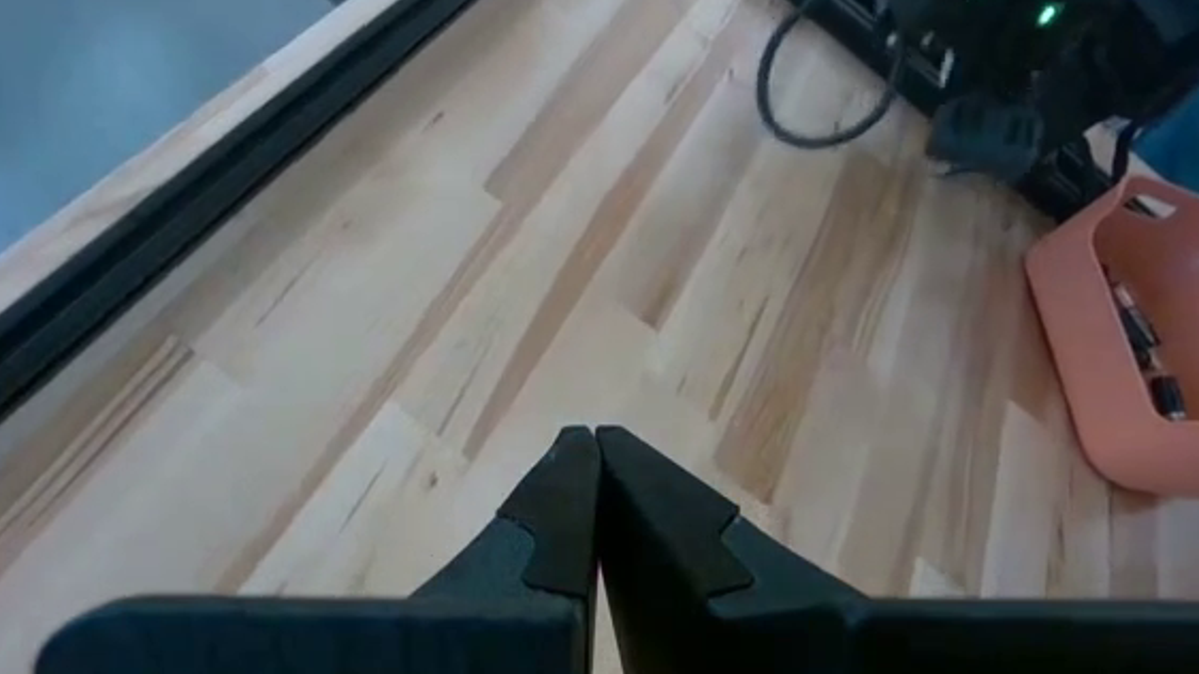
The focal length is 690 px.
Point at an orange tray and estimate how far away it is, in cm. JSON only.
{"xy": [1155, 453], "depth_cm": 40.7}
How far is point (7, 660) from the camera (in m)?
0.20
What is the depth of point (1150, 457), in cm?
40.9
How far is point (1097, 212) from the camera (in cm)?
46.4
